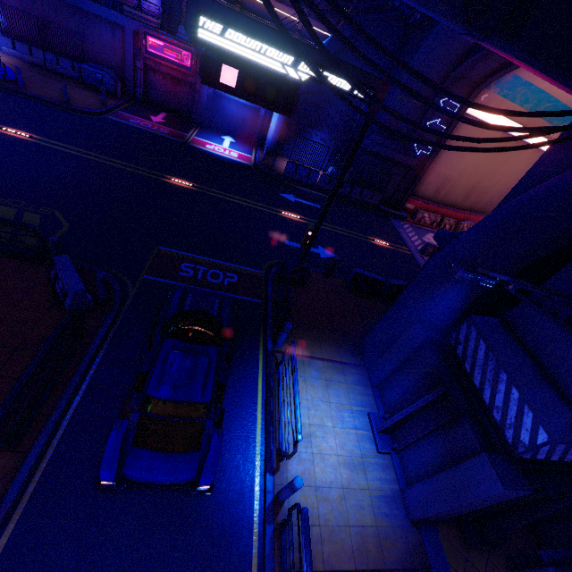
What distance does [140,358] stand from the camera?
7.63 m

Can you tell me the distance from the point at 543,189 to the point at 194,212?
12.6 metres

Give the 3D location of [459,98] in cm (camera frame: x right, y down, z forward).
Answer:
(355, -382, 584)

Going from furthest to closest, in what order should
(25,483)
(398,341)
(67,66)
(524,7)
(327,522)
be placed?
(67,66)
(398,341)
(327,522)
(25,483)
(524,7)

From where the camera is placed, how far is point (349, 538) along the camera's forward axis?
20.1ft

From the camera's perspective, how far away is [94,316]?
25.7 feet

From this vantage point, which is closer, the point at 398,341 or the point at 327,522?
the point at 327,522

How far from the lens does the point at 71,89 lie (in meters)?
19.0

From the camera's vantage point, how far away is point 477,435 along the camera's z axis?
19.5 feet

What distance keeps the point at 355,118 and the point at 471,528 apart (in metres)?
24.2

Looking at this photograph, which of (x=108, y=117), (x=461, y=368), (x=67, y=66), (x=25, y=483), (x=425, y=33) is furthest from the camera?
(x=67, y=66)

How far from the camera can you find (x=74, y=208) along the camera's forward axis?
11.0 metres

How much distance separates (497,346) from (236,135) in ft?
81.1

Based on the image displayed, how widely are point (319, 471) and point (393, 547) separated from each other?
82.5 inches

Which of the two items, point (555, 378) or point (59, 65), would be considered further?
point (59, 65)

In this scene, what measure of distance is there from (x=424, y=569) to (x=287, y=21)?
1287 inches

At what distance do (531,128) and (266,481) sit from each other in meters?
9.61

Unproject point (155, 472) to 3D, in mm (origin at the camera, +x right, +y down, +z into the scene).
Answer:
(-2237, 3184, 4887)

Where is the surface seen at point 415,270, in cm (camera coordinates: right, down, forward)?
(773, -94, 1712)

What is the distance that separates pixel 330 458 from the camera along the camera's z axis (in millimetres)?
7215

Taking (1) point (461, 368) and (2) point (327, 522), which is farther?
(1) point (461, 368)

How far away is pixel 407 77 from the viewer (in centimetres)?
1805

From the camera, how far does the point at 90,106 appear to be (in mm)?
18062
